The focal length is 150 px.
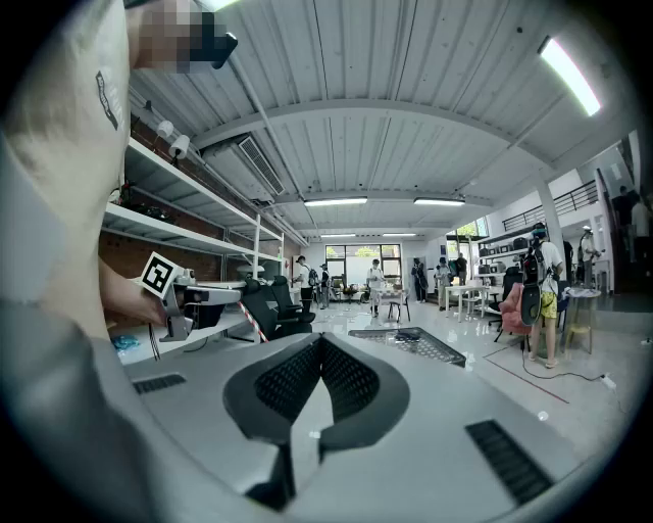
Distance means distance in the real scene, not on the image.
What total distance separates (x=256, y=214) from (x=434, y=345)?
367.8 centimetres

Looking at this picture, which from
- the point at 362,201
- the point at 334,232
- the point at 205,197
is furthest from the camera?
the point at 334,232

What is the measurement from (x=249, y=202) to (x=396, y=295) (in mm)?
3641

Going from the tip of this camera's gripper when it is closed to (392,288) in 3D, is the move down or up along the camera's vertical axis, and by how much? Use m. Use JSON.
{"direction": "down", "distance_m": 0.623}

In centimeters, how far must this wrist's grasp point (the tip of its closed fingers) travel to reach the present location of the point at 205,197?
173.5

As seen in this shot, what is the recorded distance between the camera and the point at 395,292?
3.23 metres

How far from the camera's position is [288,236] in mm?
5162

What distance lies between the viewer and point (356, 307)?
4957 millimetres

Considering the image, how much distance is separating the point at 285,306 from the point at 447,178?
12.473 ft

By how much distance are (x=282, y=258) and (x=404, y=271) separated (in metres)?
4.63

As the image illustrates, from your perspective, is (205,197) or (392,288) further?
(392,288)

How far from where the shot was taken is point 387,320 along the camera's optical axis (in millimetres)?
3615

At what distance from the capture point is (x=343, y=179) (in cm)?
269.9

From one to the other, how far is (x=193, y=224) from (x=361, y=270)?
5.06m

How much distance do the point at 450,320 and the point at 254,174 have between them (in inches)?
195.18

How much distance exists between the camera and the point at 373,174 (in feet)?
8.13

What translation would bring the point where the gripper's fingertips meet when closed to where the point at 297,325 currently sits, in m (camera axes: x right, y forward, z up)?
(-0.375, 1.778, -0.802)

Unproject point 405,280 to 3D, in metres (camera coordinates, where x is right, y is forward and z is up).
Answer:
(3.025, 5.524, -0.812)

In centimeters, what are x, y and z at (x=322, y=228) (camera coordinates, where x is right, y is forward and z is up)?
(-13.4, 500.4, 102.2)

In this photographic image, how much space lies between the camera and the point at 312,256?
5.66 m

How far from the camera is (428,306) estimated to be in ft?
14.77

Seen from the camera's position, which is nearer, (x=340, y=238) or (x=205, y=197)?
(x=205, y=197)

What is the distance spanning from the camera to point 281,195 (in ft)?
10.48

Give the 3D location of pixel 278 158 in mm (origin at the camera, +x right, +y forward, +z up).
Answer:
(-769, 2113, 1580)

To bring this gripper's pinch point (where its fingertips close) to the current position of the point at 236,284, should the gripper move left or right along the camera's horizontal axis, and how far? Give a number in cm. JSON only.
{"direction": "left", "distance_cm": 103.8}

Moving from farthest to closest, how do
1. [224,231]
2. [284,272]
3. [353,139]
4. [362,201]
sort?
[284,272]
[362,201]
[224,231]
[353,139]

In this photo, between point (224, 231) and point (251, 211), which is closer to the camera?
point (224, 231)
